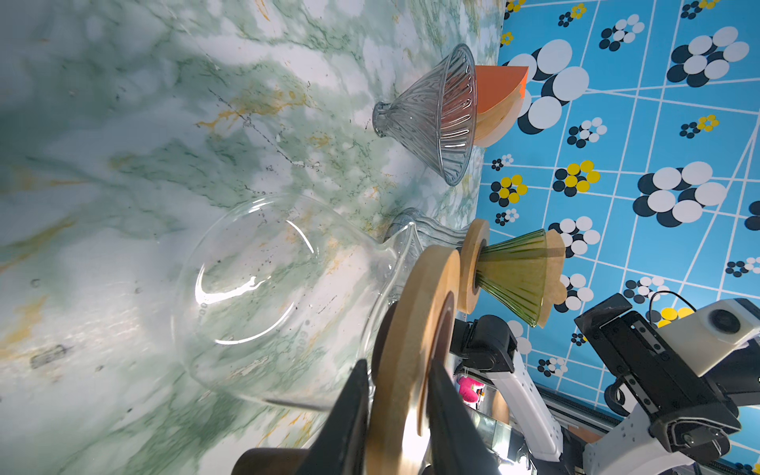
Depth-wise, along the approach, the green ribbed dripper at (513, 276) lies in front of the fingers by 14.4 centimeters.
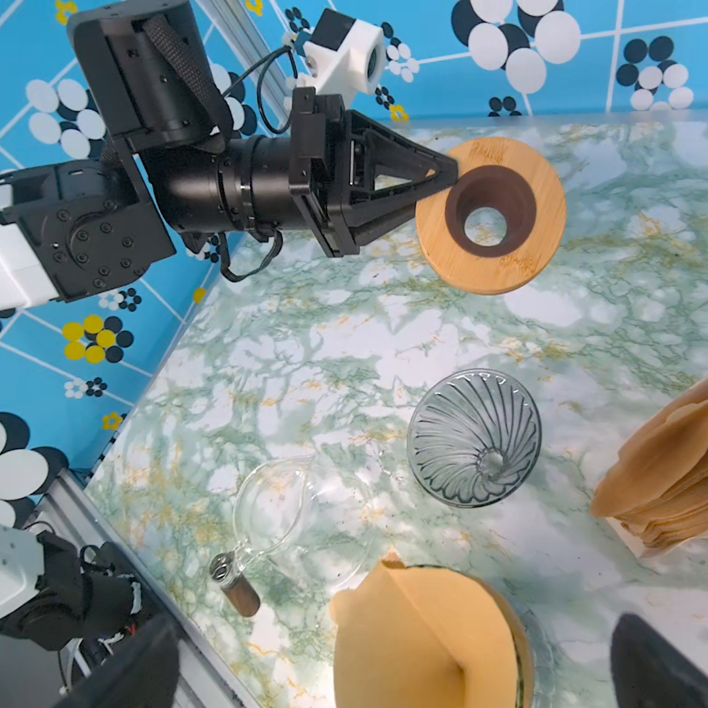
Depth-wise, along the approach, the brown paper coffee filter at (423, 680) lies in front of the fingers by 9.3 centimeters.
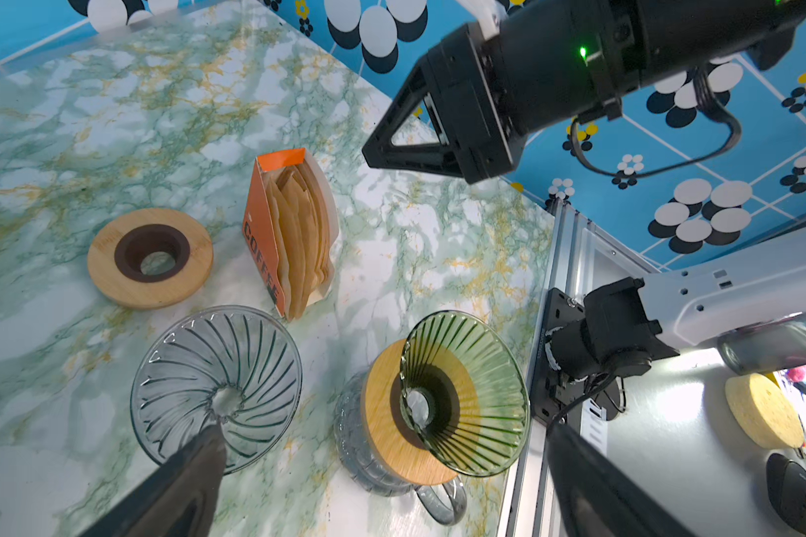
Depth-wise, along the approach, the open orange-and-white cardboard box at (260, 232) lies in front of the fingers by 24.5 centimeters.
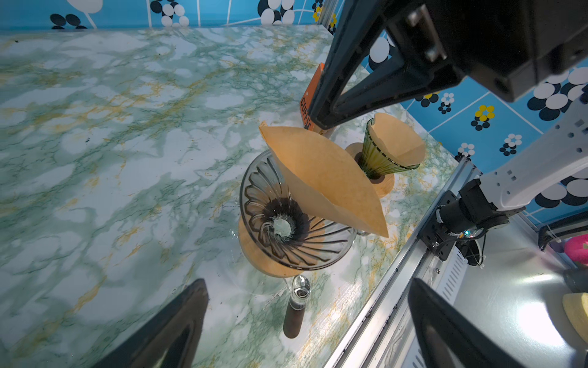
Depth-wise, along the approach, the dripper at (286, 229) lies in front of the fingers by 12.6 centimeters.
